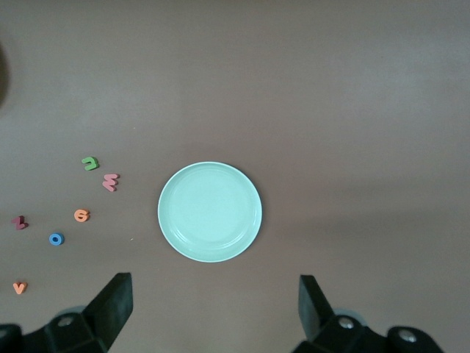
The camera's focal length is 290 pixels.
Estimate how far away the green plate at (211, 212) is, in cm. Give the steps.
Actual size ≈ 20.0 cm
Edges: (157, 212), (262, 212)
Size in the image = 262 − 157 = 105 px
Depth = focal length × actual size ÷ size in the image = 290 × 20.0 ÷ 105 = 55.2 cm
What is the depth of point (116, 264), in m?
0.586
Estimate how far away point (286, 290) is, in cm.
59.0
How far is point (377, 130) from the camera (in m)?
0.536
